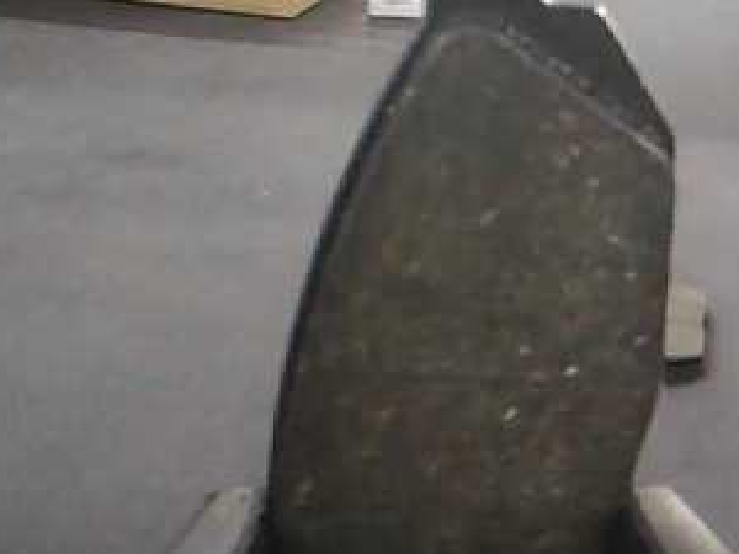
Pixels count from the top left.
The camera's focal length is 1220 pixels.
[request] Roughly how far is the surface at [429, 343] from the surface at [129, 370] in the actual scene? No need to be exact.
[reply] Approximately 63 cm.
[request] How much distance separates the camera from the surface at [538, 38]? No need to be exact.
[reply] Approximately 11 cm.
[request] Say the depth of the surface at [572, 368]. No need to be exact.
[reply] Approximately 11 cm.
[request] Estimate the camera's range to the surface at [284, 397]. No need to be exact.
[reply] Approximately 11 cm.
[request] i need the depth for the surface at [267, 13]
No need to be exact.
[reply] Approximately 147 cm.
